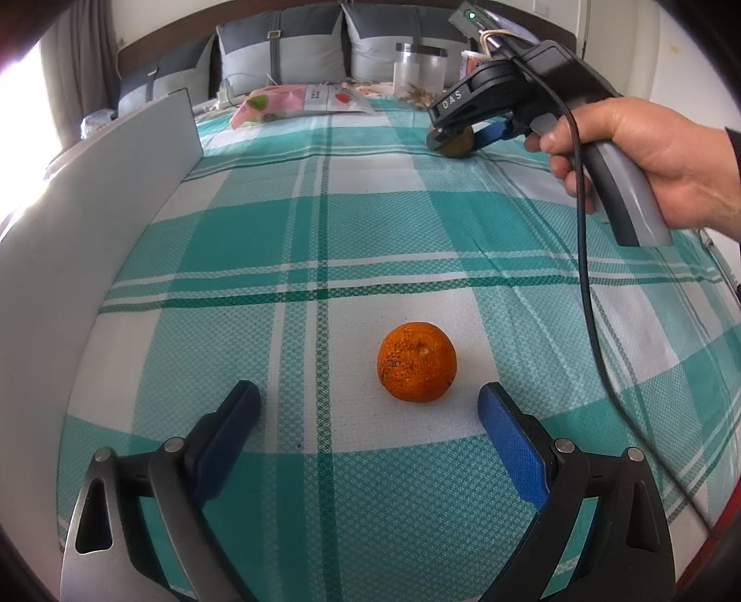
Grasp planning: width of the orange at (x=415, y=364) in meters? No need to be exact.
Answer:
Roughly 0.03 m.
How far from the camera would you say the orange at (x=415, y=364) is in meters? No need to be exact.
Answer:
Roughly 0.10 m.
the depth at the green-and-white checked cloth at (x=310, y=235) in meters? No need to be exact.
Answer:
Roughly 0.18 m.
